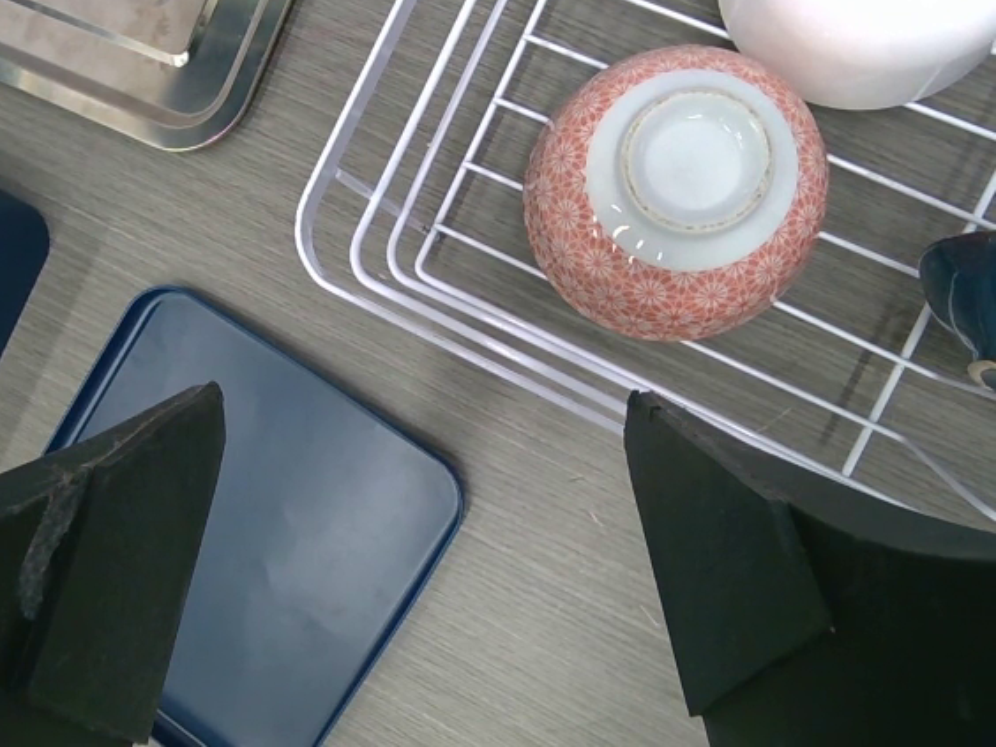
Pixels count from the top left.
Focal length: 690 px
width of the red patterned bowl located at <675, 181>? It measures about 10.7 cm.
Would you say the blue lid located at <334, 518> or the red patterned bowl located at <675, 181> is farther from the camera? That would be the blue lid.
